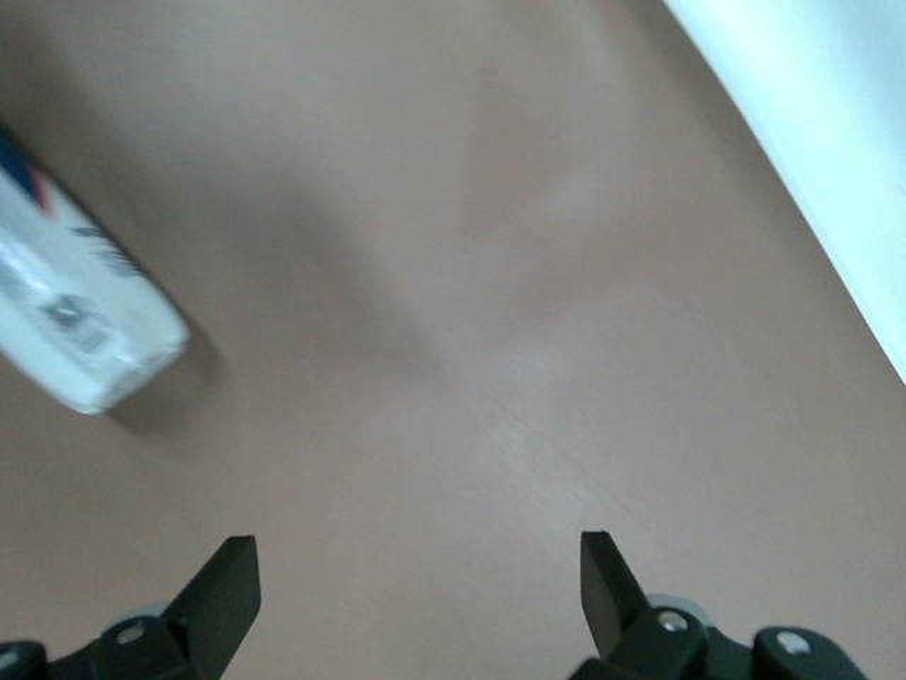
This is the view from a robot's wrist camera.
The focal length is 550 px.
[request] To center the can @ (79, 335) on the gripper's axis, what sideways and vertical motion is required?
[A] left 18.2 cm, up 5.0 cm
[B] right 18.2 cm, down 5.0 cm
[C] right 18.2 cm, up 5.0 cm
[D] left 18.2 cm, down 5.0 cm
[reply] [A]
[request] Quick check: fingertips to the can @ (79, 335), along the approach axis, how far?
[A] 2.7 cm
[B] 12.4 cm
[C] 5.8 cm
[D] 1.3 cm
[reply] [B]
